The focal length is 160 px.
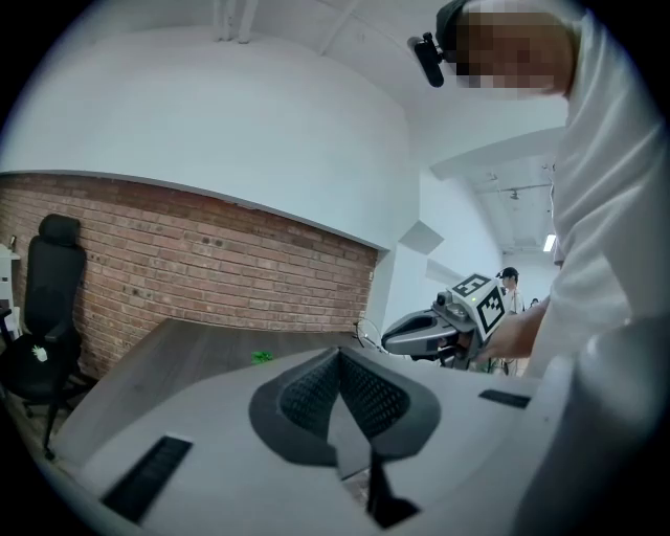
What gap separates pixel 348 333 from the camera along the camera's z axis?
3.592ft

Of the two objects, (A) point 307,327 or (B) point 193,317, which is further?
(A) point 307,327

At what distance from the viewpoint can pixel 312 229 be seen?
38.42 inches

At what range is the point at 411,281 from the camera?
45.66 inches

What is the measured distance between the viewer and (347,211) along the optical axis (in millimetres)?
930

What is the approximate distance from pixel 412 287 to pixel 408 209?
590mm

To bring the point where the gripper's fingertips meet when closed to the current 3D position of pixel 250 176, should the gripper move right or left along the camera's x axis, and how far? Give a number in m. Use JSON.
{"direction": "left", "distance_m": 0.425}

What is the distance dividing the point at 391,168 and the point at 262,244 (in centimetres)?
111.9

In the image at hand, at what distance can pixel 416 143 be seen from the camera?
1.138 metres

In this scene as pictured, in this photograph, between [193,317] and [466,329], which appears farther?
[193,317]

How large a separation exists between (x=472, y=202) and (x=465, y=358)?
10.182ft

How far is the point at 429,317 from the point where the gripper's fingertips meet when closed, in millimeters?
198

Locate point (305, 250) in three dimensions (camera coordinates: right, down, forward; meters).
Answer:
(-0.184, -0.107, 0.961)

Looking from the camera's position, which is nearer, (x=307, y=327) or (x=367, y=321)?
(x=307, y=327)

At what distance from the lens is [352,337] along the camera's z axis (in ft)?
3.378

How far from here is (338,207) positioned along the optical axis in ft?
2.960

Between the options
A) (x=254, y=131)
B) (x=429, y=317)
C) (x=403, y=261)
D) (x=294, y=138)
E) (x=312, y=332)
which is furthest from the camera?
(x=403, y=261)

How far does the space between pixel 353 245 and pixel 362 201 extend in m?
0.313

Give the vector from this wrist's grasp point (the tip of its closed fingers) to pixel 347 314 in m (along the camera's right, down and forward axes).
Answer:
(0.080, 0.289, 1.020)

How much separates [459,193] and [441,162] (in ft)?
4.152

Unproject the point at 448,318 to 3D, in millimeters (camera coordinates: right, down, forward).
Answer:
(175, 79, 207)

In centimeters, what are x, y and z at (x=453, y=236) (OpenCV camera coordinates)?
(142.6, -38.4, 162.3)

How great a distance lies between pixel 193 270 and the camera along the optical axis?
2.200ft

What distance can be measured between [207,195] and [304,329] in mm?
951

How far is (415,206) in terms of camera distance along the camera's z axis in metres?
0.972

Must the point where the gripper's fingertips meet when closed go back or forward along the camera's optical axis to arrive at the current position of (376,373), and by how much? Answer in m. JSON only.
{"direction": "back", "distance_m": 0.041}

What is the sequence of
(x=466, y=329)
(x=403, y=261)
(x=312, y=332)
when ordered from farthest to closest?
(x=403, y=261) > (x=312, y=332) > (x=466, y=329)
